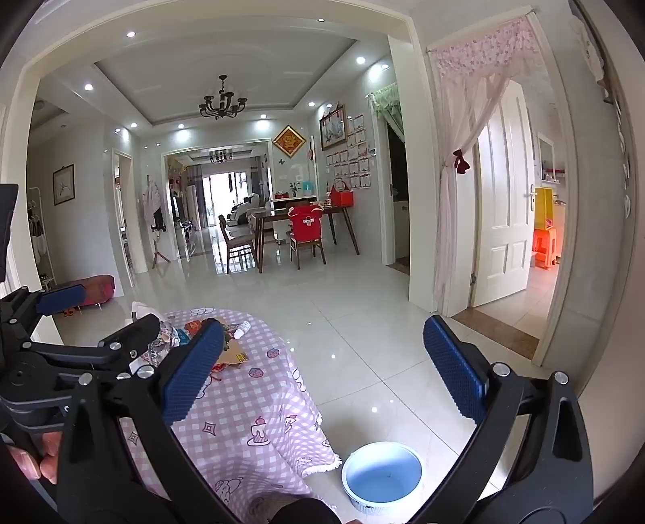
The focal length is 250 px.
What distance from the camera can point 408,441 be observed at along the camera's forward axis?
768mm

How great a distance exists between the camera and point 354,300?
86.12 inches

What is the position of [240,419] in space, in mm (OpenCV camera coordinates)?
(-125, 253, 288)

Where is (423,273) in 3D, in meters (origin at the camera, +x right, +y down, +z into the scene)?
(0.756, 0.197, 1.821)

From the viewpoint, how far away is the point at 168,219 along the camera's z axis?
385.1 cm

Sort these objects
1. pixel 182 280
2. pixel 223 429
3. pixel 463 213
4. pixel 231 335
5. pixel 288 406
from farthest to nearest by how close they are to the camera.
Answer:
1. pixel 182 280
2. pixel 463 213
3. pixel 231 335
4. pixel 288 406
5. pixel 223 429

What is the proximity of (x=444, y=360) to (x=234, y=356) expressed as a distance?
439 millimetres

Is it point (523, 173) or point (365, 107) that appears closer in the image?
point (523, 173)

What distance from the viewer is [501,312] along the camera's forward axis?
5.147 feet

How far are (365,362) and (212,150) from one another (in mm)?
4485

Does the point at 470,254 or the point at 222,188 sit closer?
the point at 470,254

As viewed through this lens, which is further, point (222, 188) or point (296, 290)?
point (222, 188)

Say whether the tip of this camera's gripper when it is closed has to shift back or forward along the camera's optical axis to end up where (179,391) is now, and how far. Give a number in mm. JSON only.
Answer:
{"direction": "back", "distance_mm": 59}

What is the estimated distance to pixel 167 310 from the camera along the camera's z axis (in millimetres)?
2122

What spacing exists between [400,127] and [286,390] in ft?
8.186

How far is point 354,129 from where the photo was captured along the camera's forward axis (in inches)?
119.40

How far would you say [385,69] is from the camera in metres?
2.235

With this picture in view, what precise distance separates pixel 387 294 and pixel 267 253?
239.9 cm

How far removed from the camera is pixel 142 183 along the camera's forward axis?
139.88 inches

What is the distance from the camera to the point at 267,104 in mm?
3742

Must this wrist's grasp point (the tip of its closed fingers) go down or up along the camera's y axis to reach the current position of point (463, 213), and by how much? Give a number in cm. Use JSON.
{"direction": "up", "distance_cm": 27.0}

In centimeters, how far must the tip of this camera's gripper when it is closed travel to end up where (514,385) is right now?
9.8

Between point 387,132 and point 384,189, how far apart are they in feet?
2.252

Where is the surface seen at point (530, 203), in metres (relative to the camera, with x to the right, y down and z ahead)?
(1.805, -0.390, 1.616)

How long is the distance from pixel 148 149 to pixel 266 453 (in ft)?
16.408

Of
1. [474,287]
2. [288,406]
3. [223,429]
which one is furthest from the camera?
[474,287]

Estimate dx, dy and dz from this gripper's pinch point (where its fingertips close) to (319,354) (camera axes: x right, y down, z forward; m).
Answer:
(-0.038, 0.632, 1.344)
